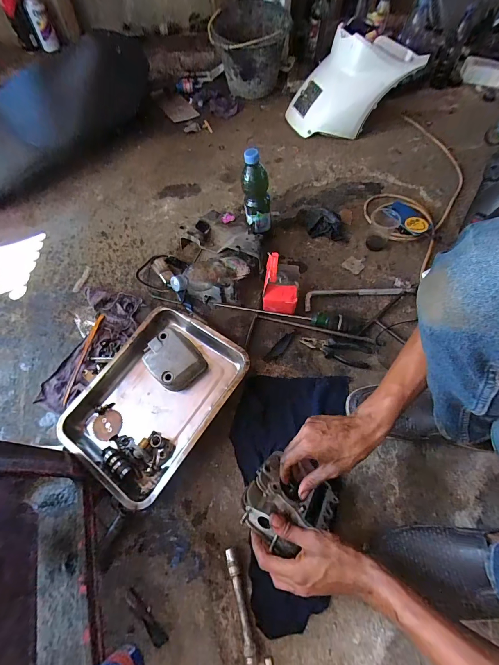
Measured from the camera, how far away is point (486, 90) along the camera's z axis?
1172 millimetres

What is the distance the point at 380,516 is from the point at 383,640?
16.0 cm

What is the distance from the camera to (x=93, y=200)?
0.990 meters

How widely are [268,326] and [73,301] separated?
20.30 inches

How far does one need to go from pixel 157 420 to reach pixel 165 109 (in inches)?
46.58

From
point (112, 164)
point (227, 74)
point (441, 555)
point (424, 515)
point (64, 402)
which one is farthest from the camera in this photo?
point (227, 74)

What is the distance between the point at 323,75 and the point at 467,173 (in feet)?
1.779

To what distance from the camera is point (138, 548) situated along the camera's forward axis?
547 millimetres

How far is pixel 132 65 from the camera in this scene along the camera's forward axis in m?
1.096

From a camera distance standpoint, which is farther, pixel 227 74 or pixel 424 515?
pixel 227 74

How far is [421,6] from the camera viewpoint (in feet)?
3.455

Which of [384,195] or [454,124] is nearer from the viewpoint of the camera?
[384,195]

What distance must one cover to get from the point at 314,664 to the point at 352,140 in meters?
1.302

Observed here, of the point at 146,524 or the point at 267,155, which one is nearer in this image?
the point at 146,524

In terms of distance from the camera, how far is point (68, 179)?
3.373ft

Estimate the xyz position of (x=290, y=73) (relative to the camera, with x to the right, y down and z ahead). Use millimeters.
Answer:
(162, -1031, 1226)

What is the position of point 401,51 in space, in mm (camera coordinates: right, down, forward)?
(438, -809, 886)

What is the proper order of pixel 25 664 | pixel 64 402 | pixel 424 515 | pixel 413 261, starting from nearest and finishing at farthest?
pixel 25 664
pixel 424 515
pixel 64 402
pixel 413 261

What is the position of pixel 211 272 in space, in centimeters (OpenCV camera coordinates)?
(-8.7, -13.7, 69.9)

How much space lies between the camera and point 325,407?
624 millimetres

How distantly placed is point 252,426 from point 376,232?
60.1 centimetres

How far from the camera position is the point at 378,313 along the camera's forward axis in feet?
2.421

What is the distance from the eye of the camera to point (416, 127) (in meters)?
1.084
